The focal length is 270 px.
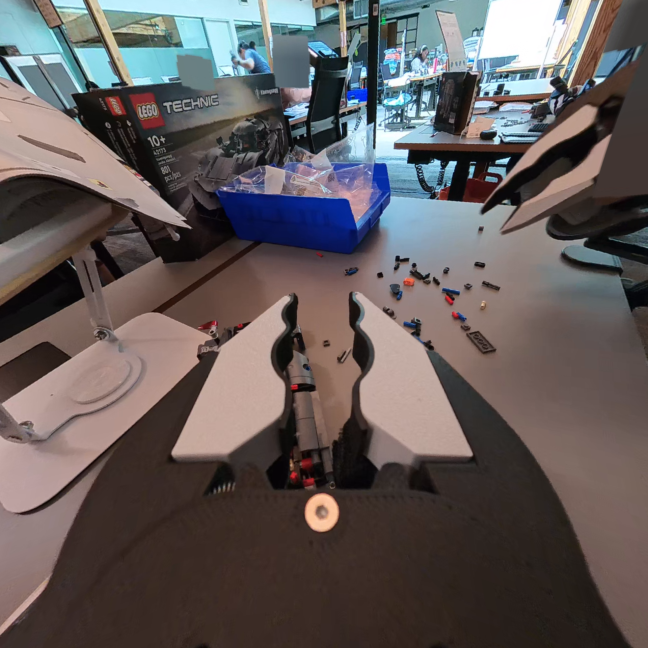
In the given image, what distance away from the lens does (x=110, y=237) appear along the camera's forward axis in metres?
2.576

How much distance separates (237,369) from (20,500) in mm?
307

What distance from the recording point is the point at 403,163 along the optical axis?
3.497 m

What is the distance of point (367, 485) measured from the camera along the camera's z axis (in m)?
0.218

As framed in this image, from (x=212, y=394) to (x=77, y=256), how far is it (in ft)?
1.072

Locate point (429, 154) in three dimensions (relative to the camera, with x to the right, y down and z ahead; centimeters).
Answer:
(59.4, -95.7, 153.7)

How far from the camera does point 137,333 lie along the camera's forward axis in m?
0.383

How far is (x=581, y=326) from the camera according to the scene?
1.057 feet

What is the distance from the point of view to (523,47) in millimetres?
3825

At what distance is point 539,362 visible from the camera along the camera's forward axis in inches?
11.46

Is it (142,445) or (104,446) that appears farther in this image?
(104,446)

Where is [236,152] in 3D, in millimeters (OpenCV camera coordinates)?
(-180, -351, 557)

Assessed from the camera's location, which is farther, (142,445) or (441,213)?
(441,213)

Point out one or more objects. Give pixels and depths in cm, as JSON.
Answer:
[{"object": "flat dark studded plate", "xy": [481, 341], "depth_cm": 31.5}, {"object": "grey cylindrical Lego assembly", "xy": [304, 399], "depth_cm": 23.0}, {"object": "grey matte table", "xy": [525, 403], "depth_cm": 25.9}, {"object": "glossy blue plastic bin", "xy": [298, 224], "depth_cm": 49.8}, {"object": "dark cardboard set box", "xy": [182, 158], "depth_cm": 46.2}, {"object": "curled instruction booklet", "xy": [70, 164], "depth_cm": 28.4}]

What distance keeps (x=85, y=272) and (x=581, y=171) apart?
476mm

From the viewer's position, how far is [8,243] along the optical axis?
19.1cm
